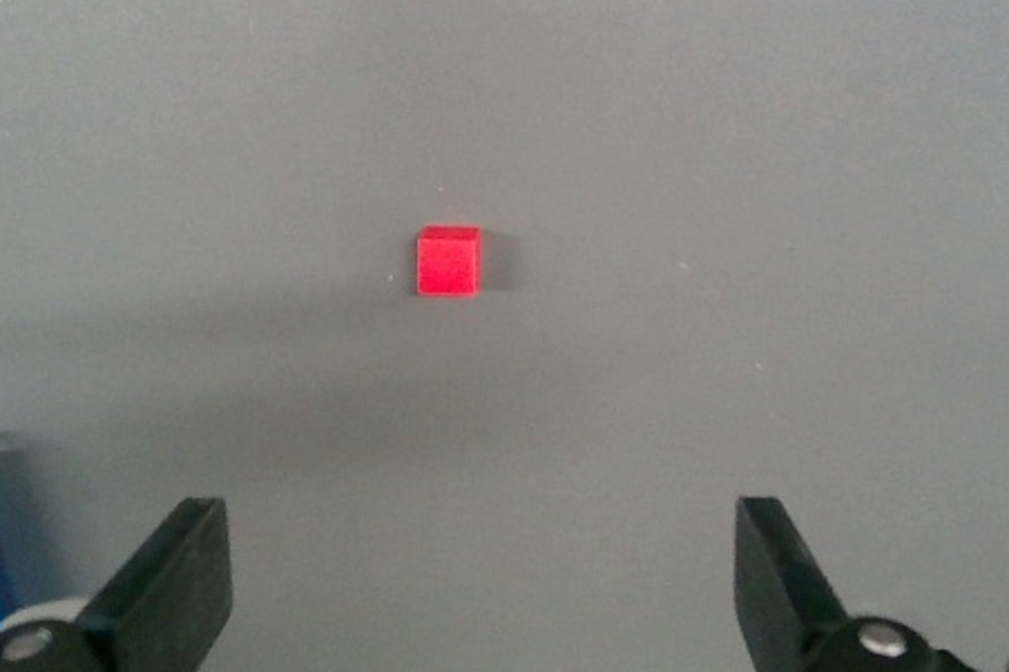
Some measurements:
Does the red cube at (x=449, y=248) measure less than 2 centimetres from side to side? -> No
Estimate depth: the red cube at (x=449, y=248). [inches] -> Around 20.7 inches
